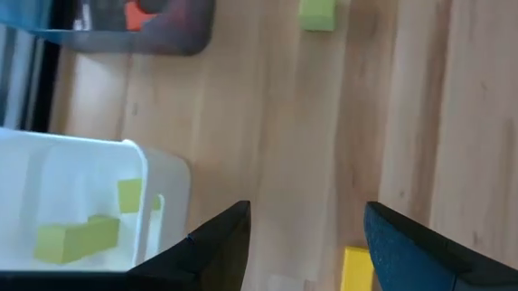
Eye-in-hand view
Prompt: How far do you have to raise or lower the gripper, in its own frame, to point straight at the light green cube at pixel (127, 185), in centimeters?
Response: The gripper's vertical error to the light green cube at pixel (127, 185), expressed in its own frame, is 5.4 centimeters down.

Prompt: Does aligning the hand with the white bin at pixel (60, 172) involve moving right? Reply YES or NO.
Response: NO

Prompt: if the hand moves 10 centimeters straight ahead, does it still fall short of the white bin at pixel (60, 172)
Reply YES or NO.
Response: YES

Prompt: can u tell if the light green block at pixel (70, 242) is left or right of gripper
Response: The light green block at pixel (70, 242)? left.

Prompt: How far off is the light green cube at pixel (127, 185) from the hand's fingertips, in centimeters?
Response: The light green cube at pixel (127, 185) is 22.2 centimeters away.

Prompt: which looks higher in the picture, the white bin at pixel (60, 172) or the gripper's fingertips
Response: The white bin at pixel (60, 172) is higher in the picture.

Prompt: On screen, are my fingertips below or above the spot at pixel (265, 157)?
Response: In the frame, the fingertips are below the spot at pixel (265, 157).

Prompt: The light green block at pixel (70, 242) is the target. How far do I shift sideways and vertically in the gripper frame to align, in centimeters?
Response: Aligning the claw with the light green block at pixel (70, 242) in the end effector's frame takes 19.3 centimeters left and 9.0 centimeters down.

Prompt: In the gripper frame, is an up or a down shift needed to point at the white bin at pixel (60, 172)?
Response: For pointing at the white bin at pixel (60, 172), the required vertical shift in the gripper's frame is down.

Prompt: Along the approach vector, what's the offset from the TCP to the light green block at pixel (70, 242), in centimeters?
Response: Approximately 11.1 centimeters.

